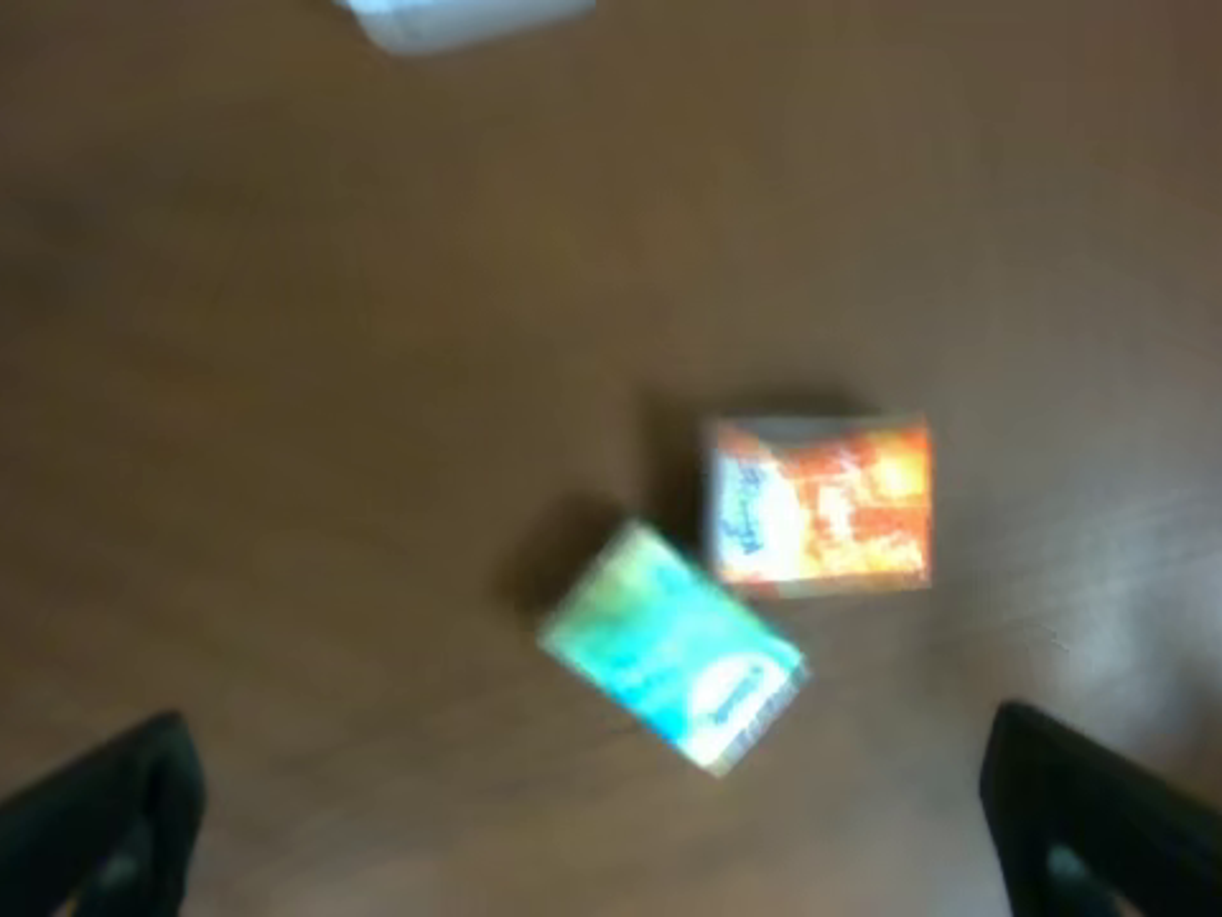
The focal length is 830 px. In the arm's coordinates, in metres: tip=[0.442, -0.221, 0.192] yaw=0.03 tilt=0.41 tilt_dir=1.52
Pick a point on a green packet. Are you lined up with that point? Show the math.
Green packet: pixel (650, 627)
Going straight down, the gripper lands at: (576, 527)
Offset right in the image ≈ 0.024 m
Offset up in the image ≈ -0.030 m
Image right, in the arm's axes = (cos(yaw), sin(yaw)) = (cos(0.03), sin(0.03)) = (1.000, 0.030)
Image up, in the arm's axes = (-sin(yaw), cos(yaw)) = (-0.030, 1.000)
Move = offset right * image right + offset up * image up = 0.024 * (1.000, 0.030) + (-0.030) * (-0.030, 1.000) = (0.025, -0.029) m
Target = tip + move = (0.442, -0.221) + (0.025, -0.029) = (0.467, -0.250) m
Length of the move = sqrt(0.025^2 + (-0.029)^2) = 0.038 m
Lined up (within 0.02 m)? 0.038 >= 0.02, so no
